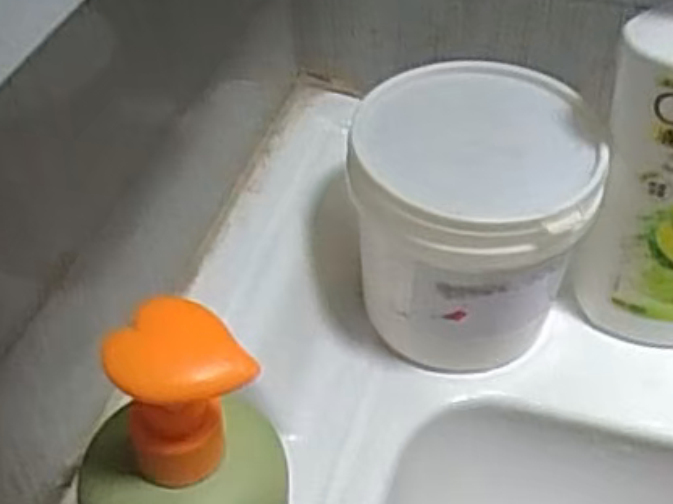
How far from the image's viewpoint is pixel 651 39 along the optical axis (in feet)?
1.394

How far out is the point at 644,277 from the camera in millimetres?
501

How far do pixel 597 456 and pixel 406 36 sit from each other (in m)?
0.267

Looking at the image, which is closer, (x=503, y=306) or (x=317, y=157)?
(x=503, y=306)

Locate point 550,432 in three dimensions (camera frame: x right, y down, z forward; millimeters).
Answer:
(113, 95, 517)

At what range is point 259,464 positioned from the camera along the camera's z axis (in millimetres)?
347

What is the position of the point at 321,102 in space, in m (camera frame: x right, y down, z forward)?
(-0.010, -0.093, 0.600)

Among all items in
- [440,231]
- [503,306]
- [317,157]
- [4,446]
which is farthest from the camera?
[317,157]

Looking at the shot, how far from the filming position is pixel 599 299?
0.528 meters

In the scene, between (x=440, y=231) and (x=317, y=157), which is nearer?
(x=440, y=231)

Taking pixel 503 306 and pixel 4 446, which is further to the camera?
pixel 503 306

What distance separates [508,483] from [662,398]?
0.094 meters

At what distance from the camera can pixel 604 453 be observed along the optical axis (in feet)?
1.687

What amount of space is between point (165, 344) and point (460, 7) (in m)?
0.338

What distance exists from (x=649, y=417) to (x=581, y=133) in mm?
155

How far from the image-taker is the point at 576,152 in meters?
0.465

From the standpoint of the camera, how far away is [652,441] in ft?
1.661

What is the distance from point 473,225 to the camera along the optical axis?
17.17 inches

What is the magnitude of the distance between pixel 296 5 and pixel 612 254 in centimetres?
23.2

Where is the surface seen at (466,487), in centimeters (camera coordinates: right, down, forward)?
(7.1, 12.7, 53.1)

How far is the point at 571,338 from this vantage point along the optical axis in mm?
541

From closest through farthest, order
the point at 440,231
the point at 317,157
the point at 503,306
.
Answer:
1. the point at 440,231
2. the point at 503,306
3. the point at 317,157
